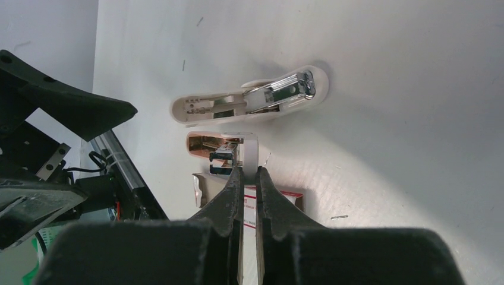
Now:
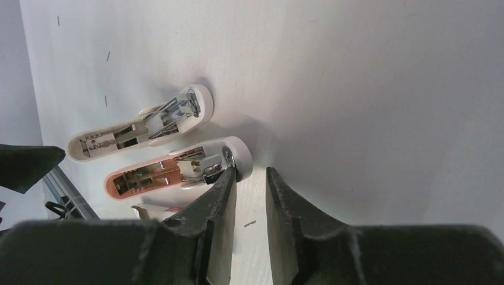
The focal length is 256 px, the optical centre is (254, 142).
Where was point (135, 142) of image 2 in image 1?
[232, 114]
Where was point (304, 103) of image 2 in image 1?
[454, 109]
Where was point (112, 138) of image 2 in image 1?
[209, 106]
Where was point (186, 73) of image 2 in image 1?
[300, 53]
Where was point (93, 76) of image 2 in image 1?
[173, 39]
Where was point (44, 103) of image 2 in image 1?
[104, 56]
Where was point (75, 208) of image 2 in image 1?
[115, 163]
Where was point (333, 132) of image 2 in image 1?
[486, 144]
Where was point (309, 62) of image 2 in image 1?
[477, 67]
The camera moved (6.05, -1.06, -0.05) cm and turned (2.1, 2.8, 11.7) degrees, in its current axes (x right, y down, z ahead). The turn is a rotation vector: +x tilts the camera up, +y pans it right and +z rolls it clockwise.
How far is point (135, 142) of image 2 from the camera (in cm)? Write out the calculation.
In image 1: (232, 114)
Lens distortion: small
With the camera's turn undone = (232, 114) rotated by (-2.1, -2.8, -11.7) degrees = (215, 130)
Parallax in x = 215 - 135 = 80 px
Pixels from centre = 215 - 254 = -39 px
Depth = (focal length * move right - pixels from centre * move ahead) / parallax = (256 * 6.05 - (-39) * (-0.05)) / 80 = (1548.8 - 1.95) / 80 = 1546.85 / 80 = 19.3 cm
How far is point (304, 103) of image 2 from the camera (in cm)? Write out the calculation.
In image 1: (454, 109)
Lens distortion: small
With the camera's turn undone = (454, 109) rotated by (-2.1, -2.8, -11.7) degrees = (424, 82)
Parallax in x = 424 - 304 = 120 px
Pixels from centre = 424 - 254 = 170 px
Depth = (focal length * move right - pixels from centre * move ahead) / parallax = (256 * 6.05 - 170 * (-0.05)) / 120 = (1548.8 - (-8.5)) / 120 = 1557.3 / 120 = 13.0 cm
